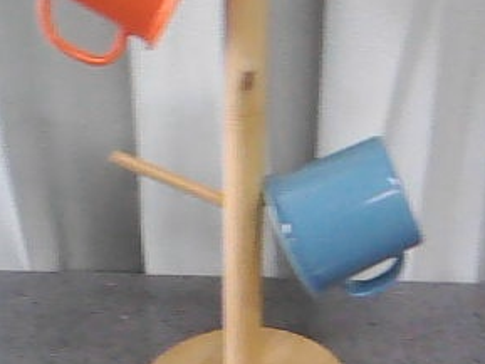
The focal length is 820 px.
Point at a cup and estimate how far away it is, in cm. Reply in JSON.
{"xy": [339, 213], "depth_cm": 43.1}
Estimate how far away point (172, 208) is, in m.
0.643
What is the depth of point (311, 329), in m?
0.587
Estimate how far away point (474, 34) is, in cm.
55.2
